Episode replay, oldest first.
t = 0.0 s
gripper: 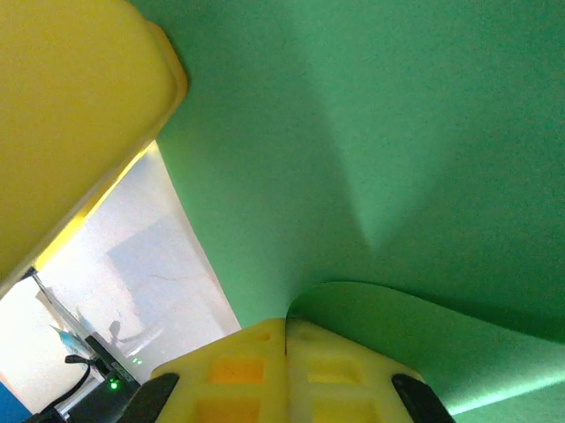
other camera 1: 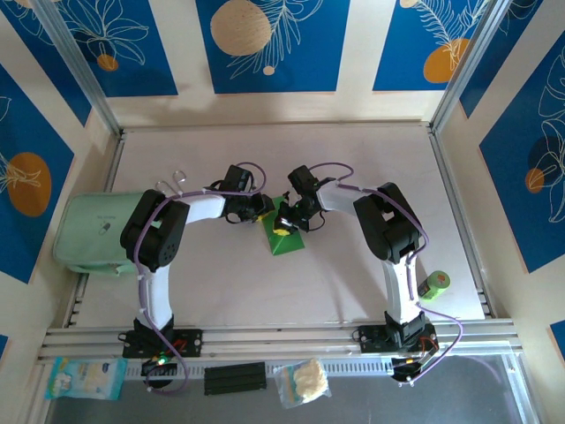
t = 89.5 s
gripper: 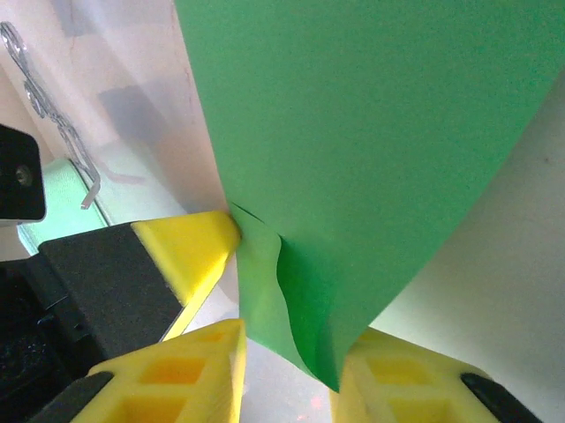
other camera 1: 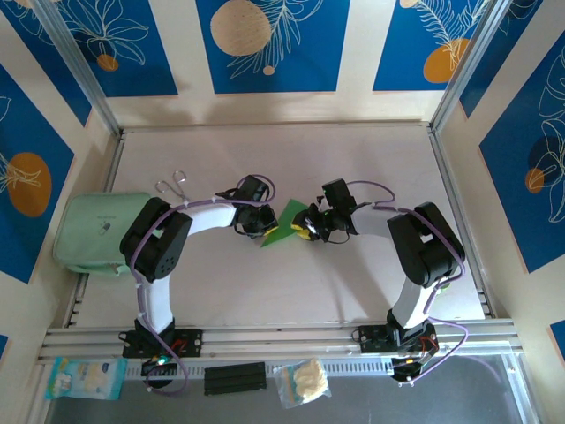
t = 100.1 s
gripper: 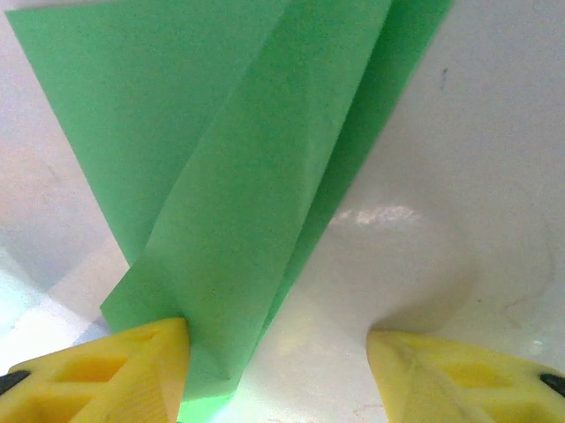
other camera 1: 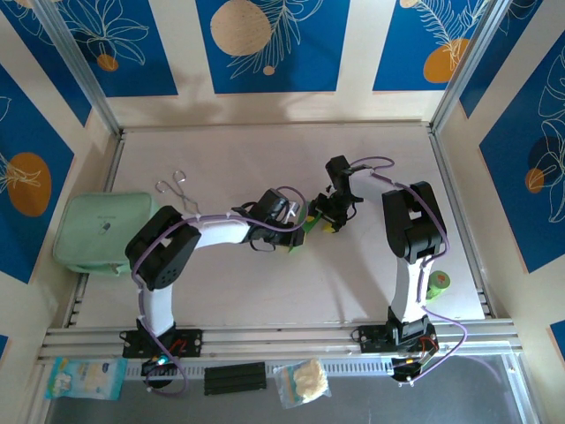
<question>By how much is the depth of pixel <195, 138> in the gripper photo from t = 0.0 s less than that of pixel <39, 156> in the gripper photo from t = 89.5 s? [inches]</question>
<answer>3.5 inches</answer>
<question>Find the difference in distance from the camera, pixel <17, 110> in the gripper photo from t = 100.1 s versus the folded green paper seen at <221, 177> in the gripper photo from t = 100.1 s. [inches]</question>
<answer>0.8 inches</answer>
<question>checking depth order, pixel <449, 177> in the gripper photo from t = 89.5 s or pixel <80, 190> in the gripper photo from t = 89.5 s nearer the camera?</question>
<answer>pixel <449, 177> in the gripper photo from t = 89.5 s</answer>
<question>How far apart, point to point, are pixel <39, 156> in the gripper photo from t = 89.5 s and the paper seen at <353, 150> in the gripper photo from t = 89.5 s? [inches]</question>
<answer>6.5 inches</answer>
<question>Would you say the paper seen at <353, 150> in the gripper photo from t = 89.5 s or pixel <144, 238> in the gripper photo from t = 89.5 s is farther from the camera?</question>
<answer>pixel <144, 238> in the gripper photo from t = 89.5 s</answer>
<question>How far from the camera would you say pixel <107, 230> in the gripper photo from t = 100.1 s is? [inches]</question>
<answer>4.3 inches</answer>
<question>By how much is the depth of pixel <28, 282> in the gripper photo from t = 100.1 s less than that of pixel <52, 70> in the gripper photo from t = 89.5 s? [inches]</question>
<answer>4.4 inches</answer>
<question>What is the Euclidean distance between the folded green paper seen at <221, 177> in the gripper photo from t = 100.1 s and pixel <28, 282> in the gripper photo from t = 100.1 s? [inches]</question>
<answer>6.4 inches</answer>
